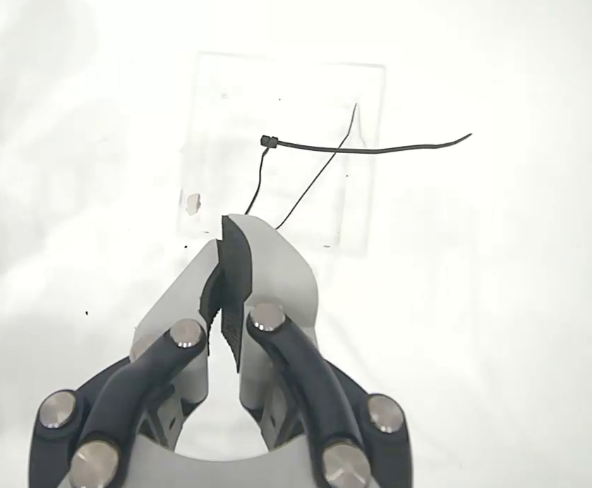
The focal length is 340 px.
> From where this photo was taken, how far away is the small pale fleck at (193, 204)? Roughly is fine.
202 mm
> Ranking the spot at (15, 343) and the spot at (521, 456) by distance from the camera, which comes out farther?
the spot at (521, 456)
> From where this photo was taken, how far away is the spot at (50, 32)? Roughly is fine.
185 mm
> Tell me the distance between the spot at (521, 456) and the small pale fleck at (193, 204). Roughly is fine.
251 mm
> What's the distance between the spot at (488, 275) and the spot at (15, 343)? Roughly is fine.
296 mm
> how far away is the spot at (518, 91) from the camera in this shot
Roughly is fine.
217 mm
